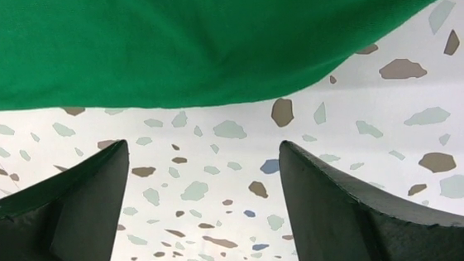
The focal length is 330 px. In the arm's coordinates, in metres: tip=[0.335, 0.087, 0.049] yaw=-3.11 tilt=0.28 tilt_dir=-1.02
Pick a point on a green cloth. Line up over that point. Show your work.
Green cloth: pixel (110, 6)
Where the gripper would land: (213, 100)
Gap right in the image: about -0.049 m
Gap up in the image: about 0.052 m
Image right, in the arm's axes = (cos(yaw), sin(yaw)) = (cos(-3.11), sin(-3.11)) = (-1.000, -0.032)
Image up, in the arm's axes = (-sin(yaw), cos(yaw)) = (0.032, -1.000)
Move = gap right * image right + gap up * image up = -0.049 * (-1.000, -0.032) + 0.052 * (0.032, -1.000) = (0.051, -0.050) m
New position = tip + move = (0.335, 0.087) + (0.051, -0.050) = (0.386, 0.037) m
Length of the move = sqrt(0.051^2 + (-0.050)^2) = 0.071 m
Lined up to begin with (within 0.02 m)? 0.071 >= 0.02, so no
